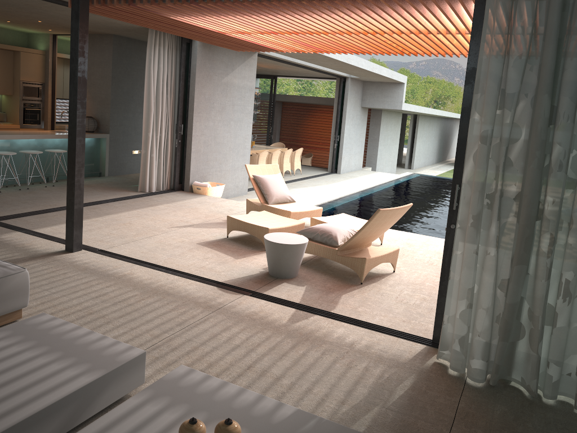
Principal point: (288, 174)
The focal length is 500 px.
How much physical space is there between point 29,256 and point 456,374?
167 inches

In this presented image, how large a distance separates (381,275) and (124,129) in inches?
289

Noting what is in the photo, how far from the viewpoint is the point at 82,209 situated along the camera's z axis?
5418mm

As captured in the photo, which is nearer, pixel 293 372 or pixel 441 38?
pixel 293 372

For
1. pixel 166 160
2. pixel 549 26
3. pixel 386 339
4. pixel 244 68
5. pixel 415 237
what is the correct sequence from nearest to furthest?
pixel 549 26 → pixel 386 339 → pixel 415 237 → pixel 166 160 → pixel 244 68

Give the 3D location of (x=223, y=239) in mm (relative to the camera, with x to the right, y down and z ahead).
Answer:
(-848, 842, 6489)

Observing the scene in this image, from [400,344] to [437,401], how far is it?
2.44 feet

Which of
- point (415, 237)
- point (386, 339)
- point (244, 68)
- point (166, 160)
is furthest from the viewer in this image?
point (244, 68)

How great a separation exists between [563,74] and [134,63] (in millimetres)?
9466

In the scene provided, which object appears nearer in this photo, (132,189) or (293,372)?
(293,372)

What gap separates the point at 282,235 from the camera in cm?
537

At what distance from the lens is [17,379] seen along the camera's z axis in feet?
8.31

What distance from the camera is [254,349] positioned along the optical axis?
141 inches

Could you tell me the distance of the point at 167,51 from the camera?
922 cm

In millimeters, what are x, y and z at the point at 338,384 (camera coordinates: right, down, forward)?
(325, 1348, 3205)

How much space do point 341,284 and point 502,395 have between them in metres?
2.11

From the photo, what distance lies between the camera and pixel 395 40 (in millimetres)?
6949

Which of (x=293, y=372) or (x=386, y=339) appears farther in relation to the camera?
(x=386, y=339)

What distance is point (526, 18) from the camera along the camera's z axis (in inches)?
123

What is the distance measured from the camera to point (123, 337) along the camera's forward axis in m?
3.59

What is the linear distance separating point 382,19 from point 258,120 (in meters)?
13.8

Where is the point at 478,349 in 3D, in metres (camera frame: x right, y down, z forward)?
(1.27, 1.17, 3.33)

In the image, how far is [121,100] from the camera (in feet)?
35.0
